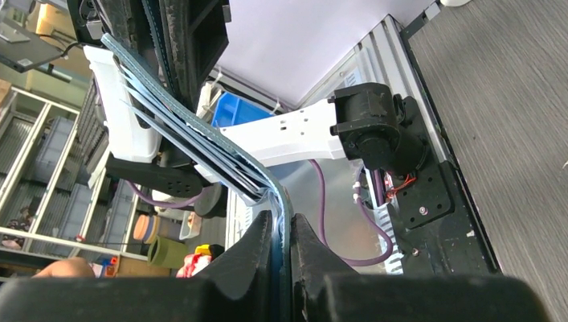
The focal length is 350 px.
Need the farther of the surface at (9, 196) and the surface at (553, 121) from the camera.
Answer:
surface at (9, 196)
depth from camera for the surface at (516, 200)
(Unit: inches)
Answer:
14.1
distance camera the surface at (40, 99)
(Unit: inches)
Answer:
145.2
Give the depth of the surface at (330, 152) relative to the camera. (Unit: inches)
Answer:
16.5
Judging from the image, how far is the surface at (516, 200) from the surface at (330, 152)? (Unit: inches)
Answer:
8.1
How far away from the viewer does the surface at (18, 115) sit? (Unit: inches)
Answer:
142.0
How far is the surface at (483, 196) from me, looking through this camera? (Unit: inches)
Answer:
15.3
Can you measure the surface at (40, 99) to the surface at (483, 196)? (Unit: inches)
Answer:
172.2
